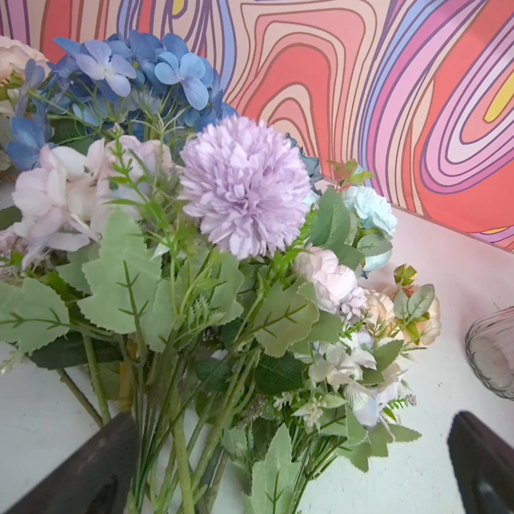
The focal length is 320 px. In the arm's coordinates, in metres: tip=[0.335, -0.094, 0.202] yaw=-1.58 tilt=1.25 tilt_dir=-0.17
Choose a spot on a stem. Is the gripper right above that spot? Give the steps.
Stem: at (90, 348)
Where the gripper would land: (185, 504)
Error right in the picture ≈ -0.080 m
Error up in the picture ≈ 0.076 m
Picture right, in the arm's axes = (cos(yaw), sin(yaw)) = (cos(-1.58), sin(-1.58)) = (-0.009, -1.000)
Picture up, in the arm's axes = (-sin(yaw), cos(yaw)) = (1.000, -0.009)
Move = error right × picture right + error up × picture up = -0.080 × (-0.009, -1.000) + 0.076 × (1.000, -0.009) = (0.077, 0.079) m
Target = tip + move = (0.335, -0.094) + (0.077, 0.079) = (0.412, -0.015) m
Length of the move = √(0.077² + 0.079²) = 0.110 m
Lined up (within 0.02 m)? 0.110 ≥ 0.02, so no
